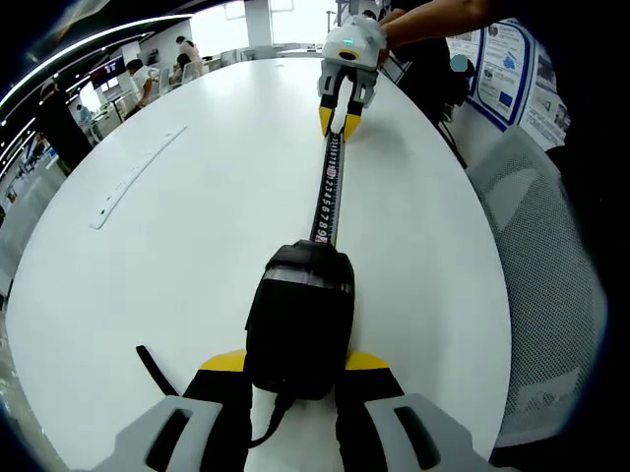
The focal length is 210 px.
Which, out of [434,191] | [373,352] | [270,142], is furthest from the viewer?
[270,142]

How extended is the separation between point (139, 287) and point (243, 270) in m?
0.118

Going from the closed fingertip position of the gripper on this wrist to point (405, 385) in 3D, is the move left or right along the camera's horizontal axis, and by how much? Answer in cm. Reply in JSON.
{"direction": "right", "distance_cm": 7.7}

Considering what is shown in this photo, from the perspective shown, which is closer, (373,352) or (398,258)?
(373,352)

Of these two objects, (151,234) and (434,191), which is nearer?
(151,234)

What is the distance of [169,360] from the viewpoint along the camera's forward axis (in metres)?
0.131

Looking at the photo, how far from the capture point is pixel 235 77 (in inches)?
25.97

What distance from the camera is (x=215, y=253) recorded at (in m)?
0.185

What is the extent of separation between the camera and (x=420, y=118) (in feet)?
1.285

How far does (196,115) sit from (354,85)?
389 millimetres

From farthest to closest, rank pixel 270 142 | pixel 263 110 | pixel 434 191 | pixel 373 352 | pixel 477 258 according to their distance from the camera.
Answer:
pixel 263 110, pixel 270 142, pixel 434 191, pixel 477 258, pixel 373 352

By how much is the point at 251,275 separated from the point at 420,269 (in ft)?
0.512

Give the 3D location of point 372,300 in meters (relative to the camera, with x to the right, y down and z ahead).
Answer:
(0.058, 0.042, 0.161)

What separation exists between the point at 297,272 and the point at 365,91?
12.01 inches

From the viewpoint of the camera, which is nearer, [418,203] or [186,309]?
[186,309]

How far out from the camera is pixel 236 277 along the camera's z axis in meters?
0.173

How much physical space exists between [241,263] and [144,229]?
14.7 cm

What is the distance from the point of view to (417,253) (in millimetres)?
184

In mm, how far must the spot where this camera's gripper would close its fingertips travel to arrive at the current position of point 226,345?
68

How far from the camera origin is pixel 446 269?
0.174m

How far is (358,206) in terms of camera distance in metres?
0.215

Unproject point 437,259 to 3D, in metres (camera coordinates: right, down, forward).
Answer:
(0.139, 0.009, 0.180)

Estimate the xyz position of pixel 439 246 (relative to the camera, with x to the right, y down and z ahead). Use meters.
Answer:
(0.148, -0.004, 0.188)

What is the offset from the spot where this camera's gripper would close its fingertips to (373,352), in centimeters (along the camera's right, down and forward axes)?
(5.2, 2.0, 2.3)

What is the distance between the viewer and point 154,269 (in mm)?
175

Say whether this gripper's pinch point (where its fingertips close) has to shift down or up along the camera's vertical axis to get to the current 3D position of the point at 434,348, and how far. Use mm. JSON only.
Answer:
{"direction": "down", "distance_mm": 25}
